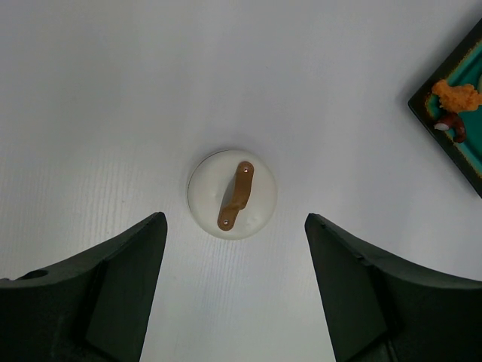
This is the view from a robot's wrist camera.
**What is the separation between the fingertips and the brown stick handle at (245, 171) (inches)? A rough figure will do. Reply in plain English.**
7 inches in a straight line.

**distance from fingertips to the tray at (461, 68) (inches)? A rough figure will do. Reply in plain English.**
Close to 17 inches.

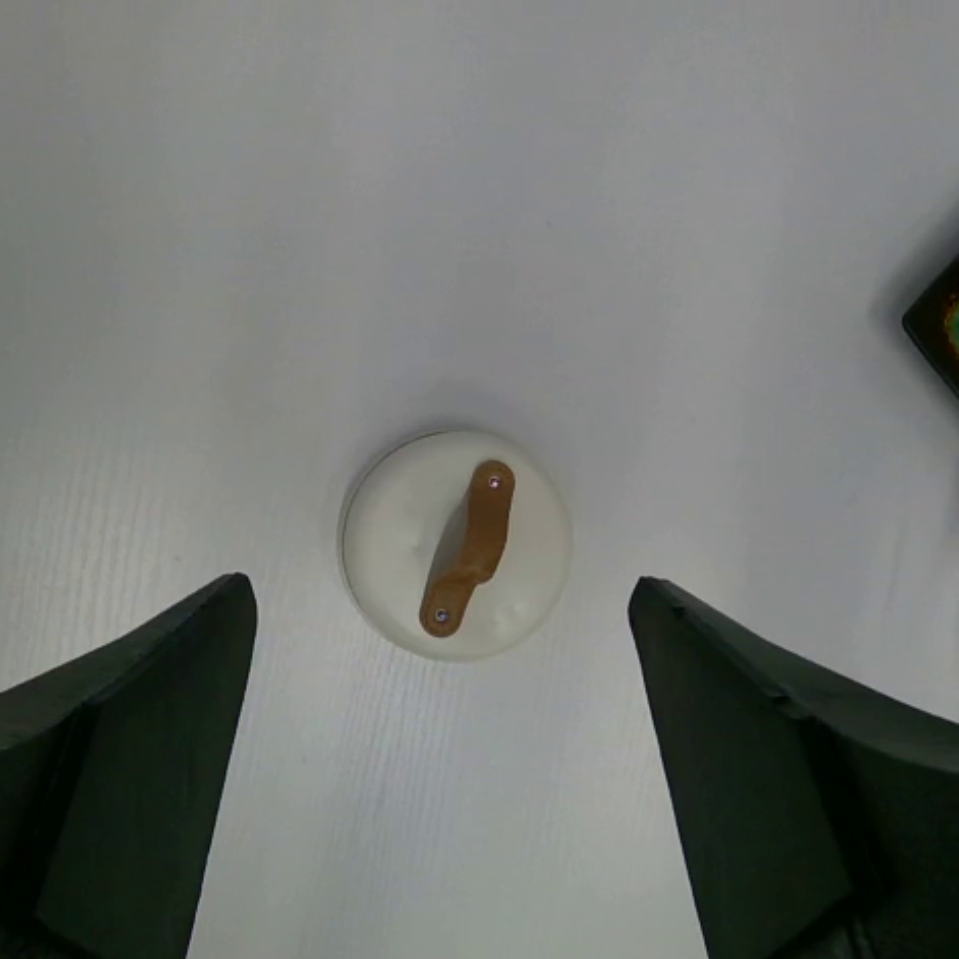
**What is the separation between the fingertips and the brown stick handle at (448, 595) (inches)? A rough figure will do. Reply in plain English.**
8 inches in a straight line.

